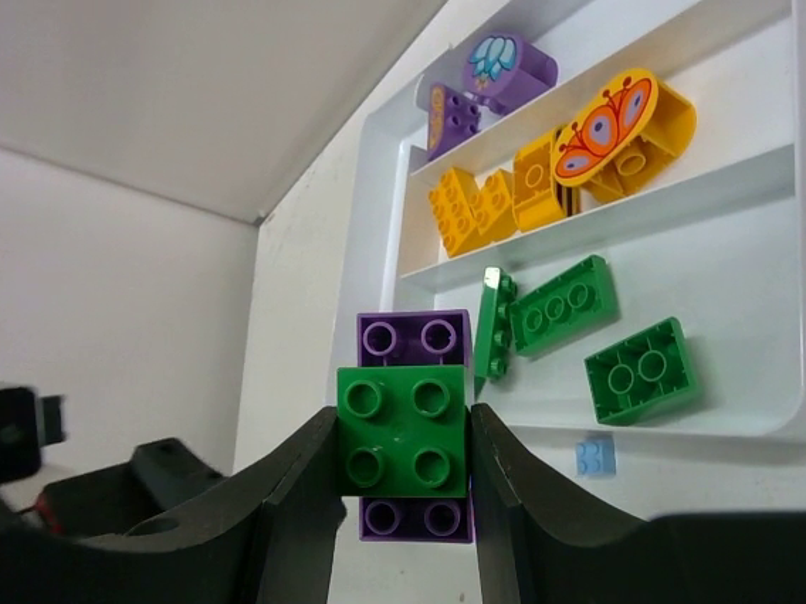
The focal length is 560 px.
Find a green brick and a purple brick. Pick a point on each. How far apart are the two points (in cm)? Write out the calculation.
Green brick: pixel (400, 411), depth ≈ 14.0 cm
Purple brick: pixel (393, 339), depth ≈ 15.2 cm
Offset across the image ≈ 1.8 cm
Depth offset = 15.2 - 14.0 = 1.2 cm
Distance = √(offset across the image² + depth offset²) = √(1.8² + 1.2²) = 2.2 cm
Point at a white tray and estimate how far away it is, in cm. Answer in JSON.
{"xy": [728, 247], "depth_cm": 23.7}
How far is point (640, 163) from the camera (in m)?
0.27
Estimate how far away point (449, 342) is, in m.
0.16
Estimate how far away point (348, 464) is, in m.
0.14
